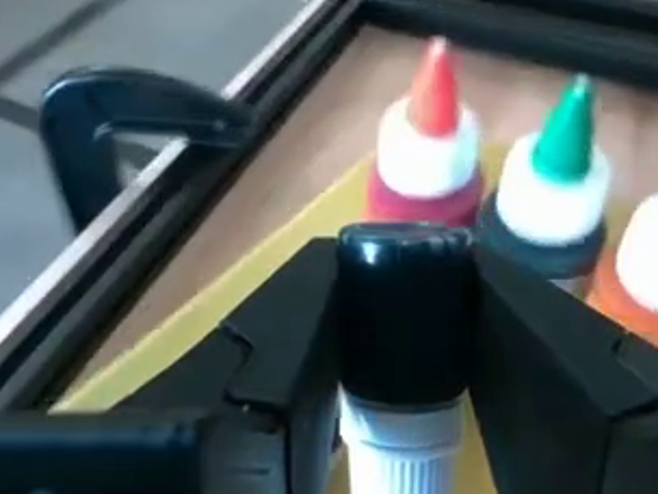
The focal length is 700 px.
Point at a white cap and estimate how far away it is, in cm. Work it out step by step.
Position in the image: (401, 443)
Edges: (349, 463), (453, 473)
Apparent size = √((453 - 349)² + (473 - 463)²) = 104 px
Actual size ≈ 1.5 cm
Depth = focal length × actual size / apparent size = 700 × 1.5 / 104 = 10.1 cm
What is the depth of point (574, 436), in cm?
6.6
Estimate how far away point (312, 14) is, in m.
0.387
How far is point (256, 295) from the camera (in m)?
0.083
